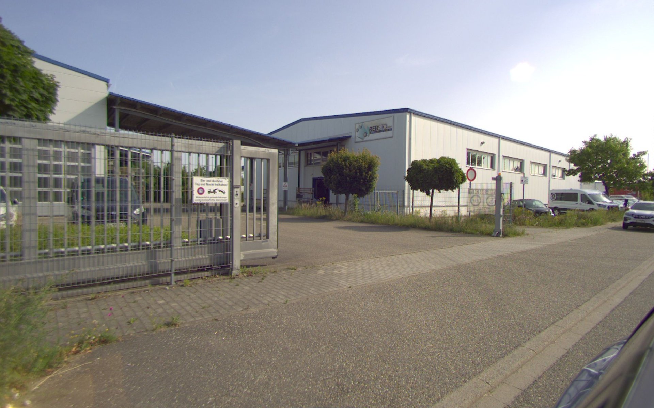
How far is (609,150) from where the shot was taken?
103ft

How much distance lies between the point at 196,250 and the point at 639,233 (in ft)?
61.6

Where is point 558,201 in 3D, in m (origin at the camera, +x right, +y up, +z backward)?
(22.06, -0.11, -31.69)

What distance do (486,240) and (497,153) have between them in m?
26.8

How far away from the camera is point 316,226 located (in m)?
14.9

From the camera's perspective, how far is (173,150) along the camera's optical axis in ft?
16.8

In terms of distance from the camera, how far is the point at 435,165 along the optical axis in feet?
48.0

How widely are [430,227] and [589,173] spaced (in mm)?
28120

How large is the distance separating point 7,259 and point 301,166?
3043 centimetres

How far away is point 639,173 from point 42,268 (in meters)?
40.4

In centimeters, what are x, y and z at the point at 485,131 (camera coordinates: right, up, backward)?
(1554, 636, -3232)

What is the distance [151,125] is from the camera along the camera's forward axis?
81.3 ft

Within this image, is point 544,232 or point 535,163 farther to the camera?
point 535,163

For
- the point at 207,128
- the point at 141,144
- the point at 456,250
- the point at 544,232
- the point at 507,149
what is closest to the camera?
the point at 141,144

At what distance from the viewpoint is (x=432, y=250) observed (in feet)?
29.4

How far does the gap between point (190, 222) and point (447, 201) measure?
26.2 metres

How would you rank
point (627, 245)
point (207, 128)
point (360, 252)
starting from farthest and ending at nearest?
point (207, 128)
point (627, 245)
point (360, 252)

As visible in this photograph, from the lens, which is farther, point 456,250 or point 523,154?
point 523,154

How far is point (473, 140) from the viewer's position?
30994 mm

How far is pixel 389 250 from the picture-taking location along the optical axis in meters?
8.58

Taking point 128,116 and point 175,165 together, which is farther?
point 128,116

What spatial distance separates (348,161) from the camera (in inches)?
739

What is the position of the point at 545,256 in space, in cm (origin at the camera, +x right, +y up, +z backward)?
(555, -136, -844)
